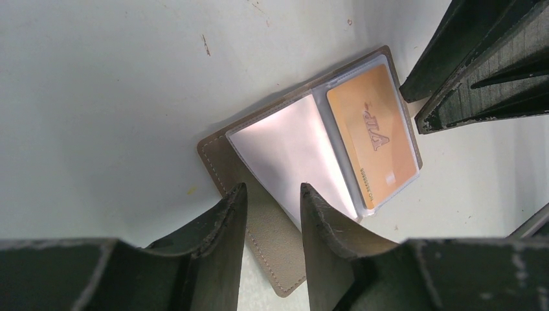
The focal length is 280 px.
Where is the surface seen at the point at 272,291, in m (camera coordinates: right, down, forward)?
(-0.002, 0.082, 0.169)

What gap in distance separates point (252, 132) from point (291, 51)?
0.057 meters

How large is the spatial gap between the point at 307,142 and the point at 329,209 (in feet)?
0.233

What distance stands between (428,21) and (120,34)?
0.777 feet

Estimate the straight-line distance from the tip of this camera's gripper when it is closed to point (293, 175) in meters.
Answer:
0.021

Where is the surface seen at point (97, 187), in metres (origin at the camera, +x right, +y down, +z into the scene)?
(-0.078, 0.014, 0.121)

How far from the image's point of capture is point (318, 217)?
9.5 centimetres

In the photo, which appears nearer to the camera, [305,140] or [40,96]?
[40,96]

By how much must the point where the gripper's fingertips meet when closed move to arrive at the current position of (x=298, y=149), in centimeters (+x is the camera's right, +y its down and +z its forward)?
(1.5, -2.2, 1.7)

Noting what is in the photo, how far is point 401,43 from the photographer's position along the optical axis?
219mm

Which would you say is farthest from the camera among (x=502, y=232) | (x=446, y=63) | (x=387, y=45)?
(x=502, y=232)

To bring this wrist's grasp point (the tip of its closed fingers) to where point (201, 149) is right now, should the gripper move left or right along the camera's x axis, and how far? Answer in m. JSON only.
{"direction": "left", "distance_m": 0.037}

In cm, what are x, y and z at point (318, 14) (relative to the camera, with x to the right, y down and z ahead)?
(2.7, -9.1, 17.7)

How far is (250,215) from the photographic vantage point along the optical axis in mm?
156

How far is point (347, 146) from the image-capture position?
0.175 m

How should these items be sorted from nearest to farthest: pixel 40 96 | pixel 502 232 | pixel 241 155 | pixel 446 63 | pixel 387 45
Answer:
pixel 40 96 < pixel 241 155 < pixel 446 63 < pixel 387 45 < pixel 502 232

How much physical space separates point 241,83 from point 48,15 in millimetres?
85

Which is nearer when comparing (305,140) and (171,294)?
(171,294)

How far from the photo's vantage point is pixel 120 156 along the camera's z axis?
0.125 metres

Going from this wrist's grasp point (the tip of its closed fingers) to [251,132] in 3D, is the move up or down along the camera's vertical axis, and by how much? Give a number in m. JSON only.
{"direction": "up", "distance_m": 0.031}

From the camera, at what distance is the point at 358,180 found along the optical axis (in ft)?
0.597

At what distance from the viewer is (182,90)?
0.450 feet

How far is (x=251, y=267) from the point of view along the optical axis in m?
0.161

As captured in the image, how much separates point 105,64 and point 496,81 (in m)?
0.189

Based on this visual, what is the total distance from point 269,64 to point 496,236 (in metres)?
0.335

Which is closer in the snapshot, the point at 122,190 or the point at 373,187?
the point at 122,190

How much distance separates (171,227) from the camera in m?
0.137
